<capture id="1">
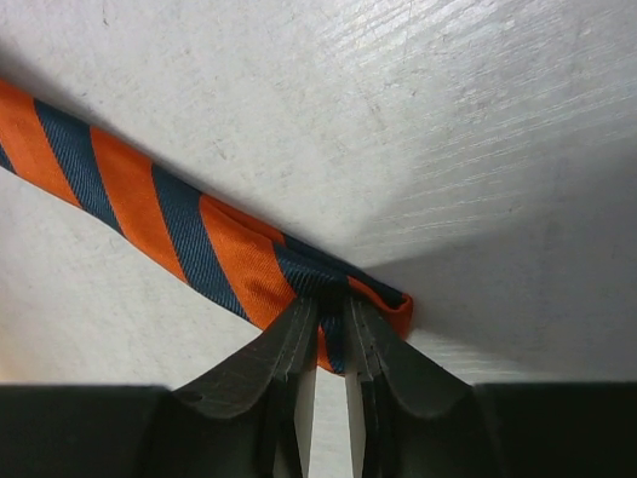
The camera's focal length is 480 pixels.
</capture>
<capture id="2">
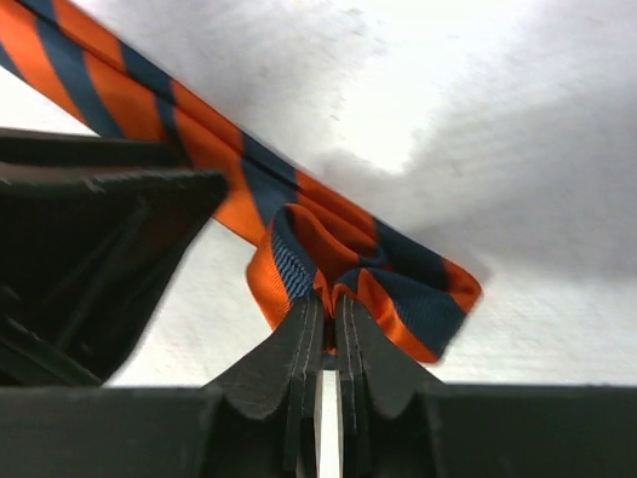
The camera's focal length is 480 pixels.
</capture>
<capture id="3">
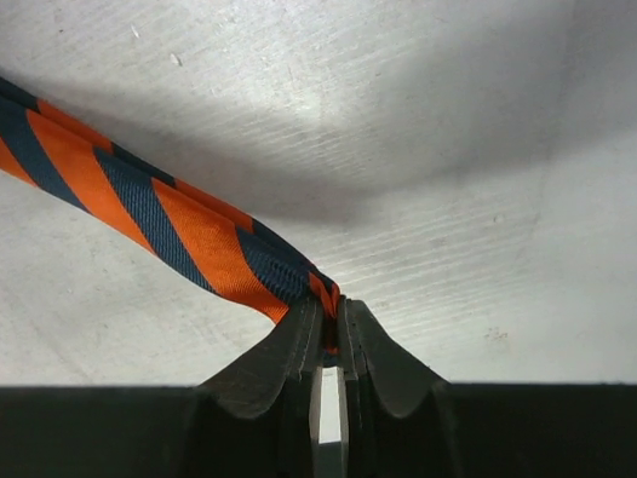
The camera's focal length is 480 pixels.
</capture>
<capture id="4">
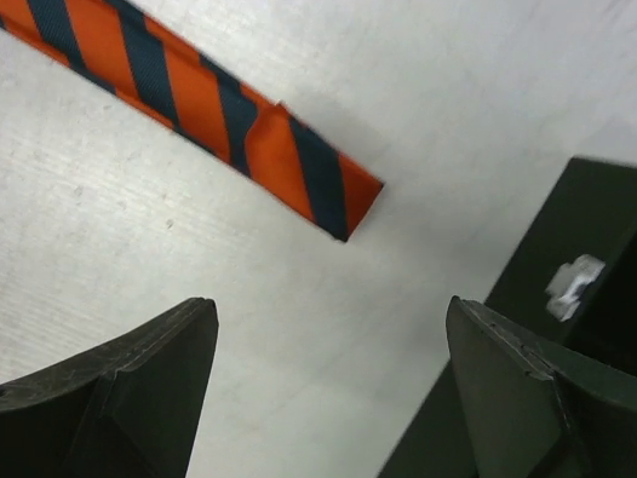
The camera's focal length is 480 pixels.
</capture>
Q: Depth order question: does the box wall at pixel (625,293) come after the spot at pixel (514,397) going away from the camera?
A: Yes
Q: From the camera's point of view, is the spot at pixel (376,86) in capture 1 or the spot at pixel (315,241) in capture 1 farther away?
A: spot at pixel (315,241) in capture 1
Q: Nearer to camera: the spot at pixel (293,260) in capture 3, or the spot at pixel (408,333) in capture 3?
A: spot at pixel (293,260) in capture 3
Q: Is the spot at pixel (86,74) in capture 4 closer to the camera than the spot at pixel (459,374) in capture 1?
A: No
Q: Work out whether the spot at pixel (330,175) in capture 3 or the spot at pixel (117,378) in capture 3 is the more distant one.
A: spot at pixel (117,378) in capture 3
